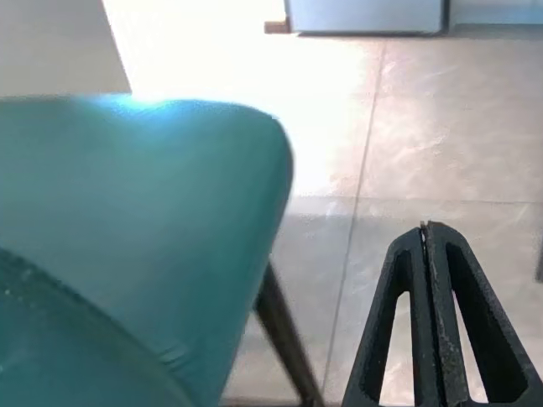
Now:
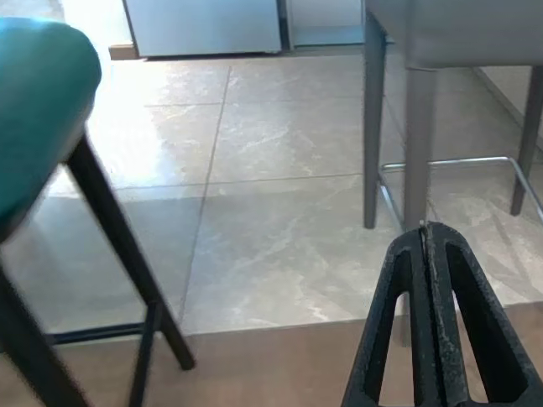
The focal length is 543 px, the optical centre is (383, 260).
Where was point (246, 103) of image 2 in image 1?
[401, 97]
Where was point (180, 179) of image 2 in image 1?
[329, 189]
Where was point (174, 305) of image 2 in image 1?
[317, 360]
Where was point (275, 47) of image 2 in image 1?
[434, 26]
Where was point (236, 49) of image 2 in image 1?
[392, 27]
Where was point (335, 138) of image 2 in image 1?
[500, 151]
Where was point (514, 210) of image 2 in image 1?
out of view
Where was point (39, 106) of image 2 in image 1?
[223, 286]
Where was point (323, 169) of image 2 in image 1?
[486, 193]
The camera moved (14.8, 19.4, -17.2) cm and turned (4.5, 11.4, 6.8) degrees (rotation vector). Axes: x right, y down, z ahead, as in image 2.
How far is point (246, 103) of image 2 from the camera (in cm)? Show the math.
Same point in image 1: (401, 97)
Lens distortion: small
With the camera's turn undone = (401, 97) rotated by (-4.5, -11.4, -6.8) degrees = (276, 146)
Shift in y = 146 - 103 = 43 px
Pixels from centre = 146 - 260 = -114 px
Depth = (focal length * move down - pixels from centre * move ahead) / shift = (543 * 19.4 - (-114) * (-17.2)) / 43 = (10534.2 - 1960.8) / 43 = 8573.4 / 43 = 199.4 cm
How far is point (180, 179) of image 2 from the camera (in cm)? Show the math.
Same point in image 1: (329, 189)
Lens distortion: small
With the camera's turn undone = (329, 189) rotated by (-4.5, -11.4, -6.8) degrees = (211, 244)
Shift in y = 244 - 179 = 65 px
Pixels from centre = 244 - 260 = -16 px
Depth = (focal length * move down - pixels from centre * move ahead) / shift = (543 * 19.4 - (-16) * (-17.2)) / 65 = (10534.2 - 275.2) / 65 = 10259 / 65 = 157.8 cm
